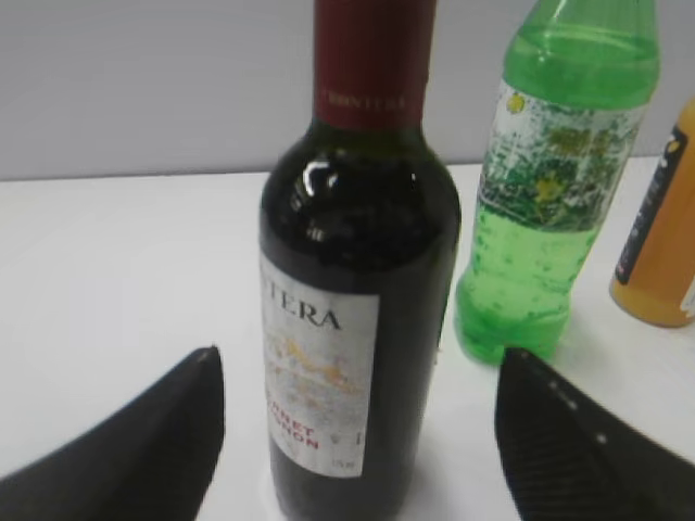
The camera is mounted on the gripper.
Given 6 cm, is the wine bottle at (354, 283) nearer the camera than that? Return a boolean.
false

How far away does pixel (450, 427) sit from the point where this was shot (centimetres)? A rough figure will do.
27 cm

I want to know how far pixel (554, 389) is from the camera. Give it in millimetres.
97 mm

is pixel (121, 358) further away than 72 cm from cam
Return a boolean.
false

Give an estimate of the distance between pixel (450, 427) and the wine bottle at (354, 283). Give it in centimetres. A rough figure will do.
16 cm

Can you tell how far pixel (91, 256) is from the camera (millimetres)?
361 mm

